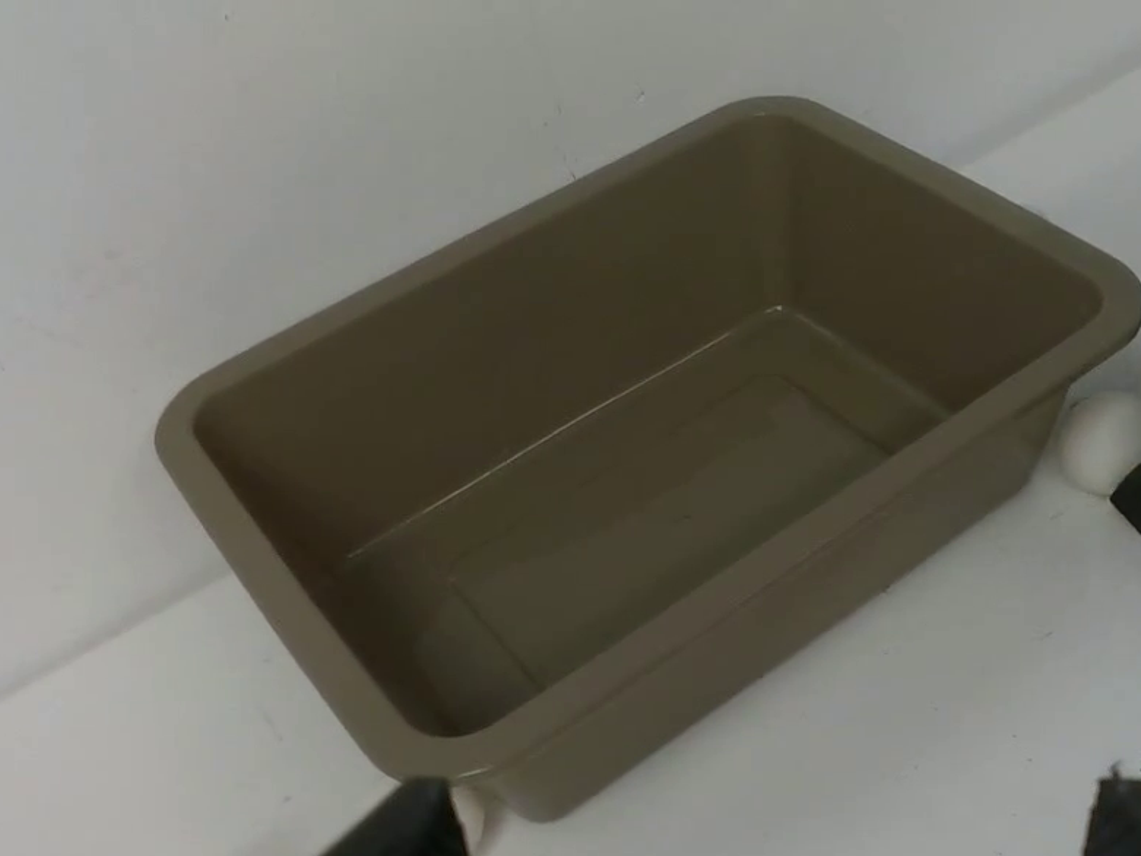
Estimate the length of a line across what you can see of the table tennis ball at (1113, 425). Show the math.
Actual size: about 4.1 cm
Edges: (1065, 474), (1140, 400)
Apparent size = sqrt((1140 - 1065)^2 + (474 - 400)^2) = 105 px
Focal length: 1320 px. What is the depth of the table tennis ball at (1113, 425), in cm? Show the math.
Distance from the camera = focal length * actual size / apparent size = 1320 * 4.1 / 105 = 51.5 cm
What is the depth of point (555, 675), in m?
0.49
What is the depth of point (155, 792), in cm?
49.7
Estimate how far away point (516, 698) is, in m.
0.48
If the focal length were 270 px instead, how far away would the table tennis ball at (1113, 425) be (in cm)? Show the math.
Distance from the camera = focal length * actual size / apparent size = 270 * 4.1 / 105 = 10.5 cm
